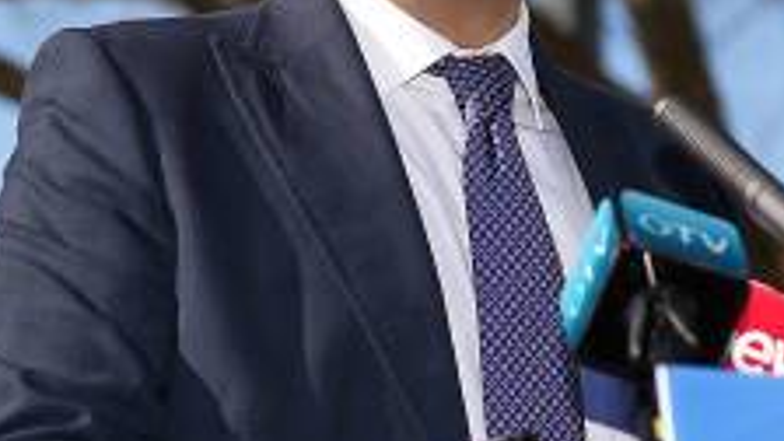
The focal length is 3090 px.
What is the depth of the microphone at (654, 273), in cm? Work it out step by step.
Edge pixels: (564, 284), (750, 283)
Real size across the view ≈ 14.2 cm
Size in pixels = √((750 − 564)² + (284 − 283)²) = 186 px
Distance = focal length × real size / size in pixels = 3090 × 14.2 / 186 = 235.9 cm
